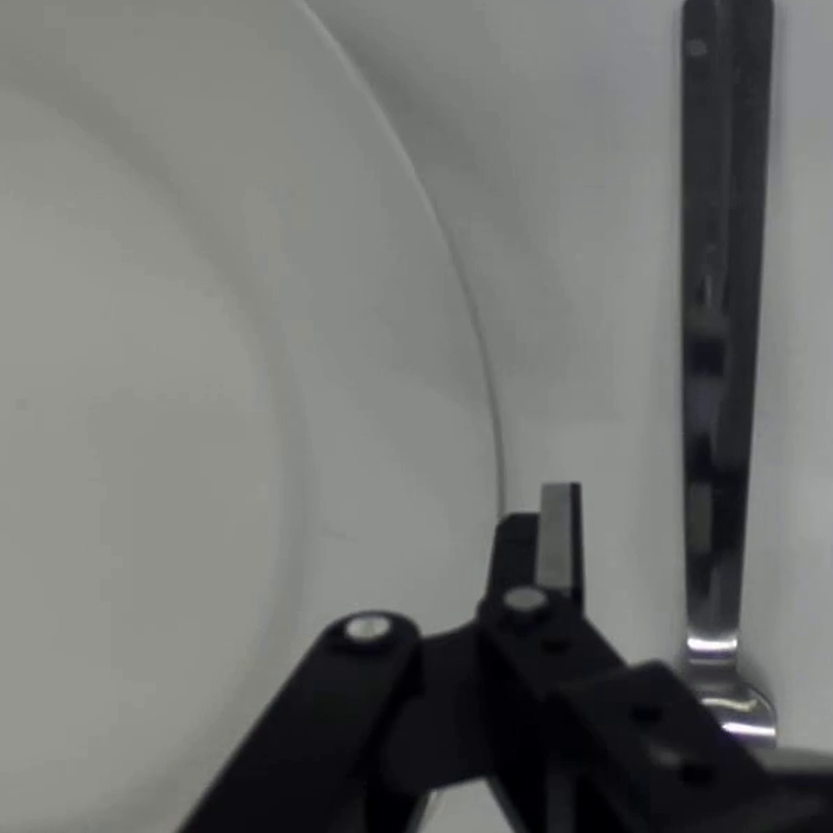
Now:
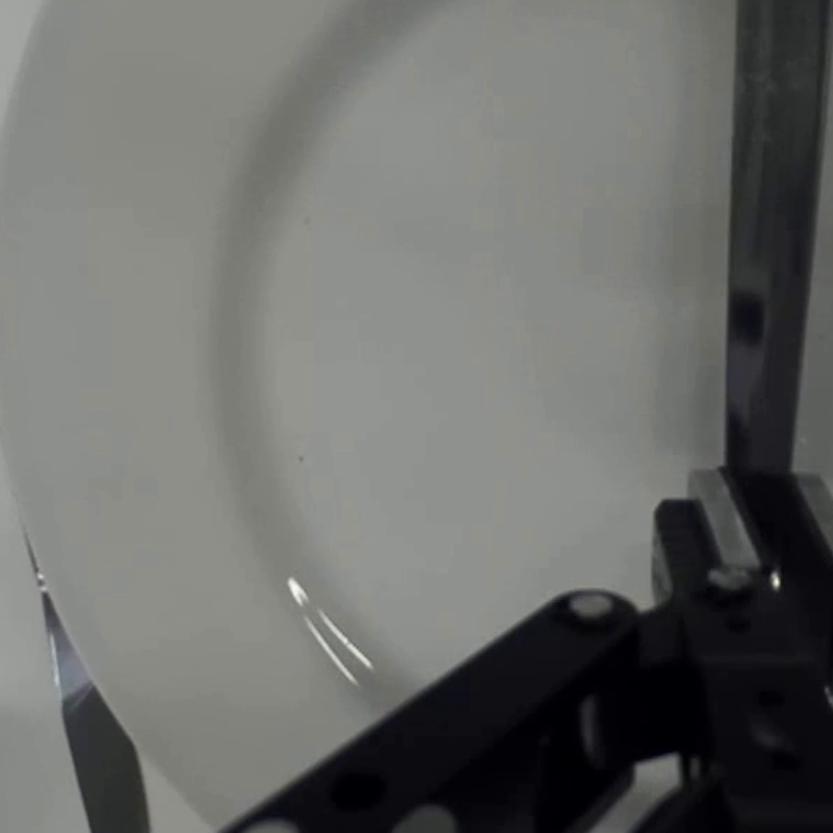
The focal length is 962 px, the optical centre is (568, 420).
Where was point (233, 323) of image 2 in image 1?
out of view
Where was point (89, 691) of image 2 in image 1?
out of view
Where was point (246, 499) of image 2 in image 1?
out of view
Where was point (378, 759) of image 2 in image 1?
on the gripper
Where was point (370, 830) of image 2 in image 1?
on the gripper
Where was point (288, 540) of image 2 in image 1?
out of view
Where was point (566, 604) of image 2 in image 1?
on the gripper
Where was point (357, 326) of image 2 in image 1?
out of view
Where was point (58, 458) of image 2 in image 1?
out of view
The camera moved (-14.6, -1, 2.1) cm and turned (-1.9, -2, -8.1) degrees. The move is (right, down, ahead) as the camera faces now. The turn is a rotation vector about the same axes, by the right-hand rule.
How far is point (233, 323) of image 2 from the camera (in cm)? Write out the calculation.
Match in image 1: out of view, so can't triangulate
Depth by eye ≈ 19.3 cm
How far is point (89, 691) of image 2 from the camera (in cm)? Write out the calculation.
Match in image 1: out of view, so can't triangulate
Depth by eye ≈ 23.0 cm
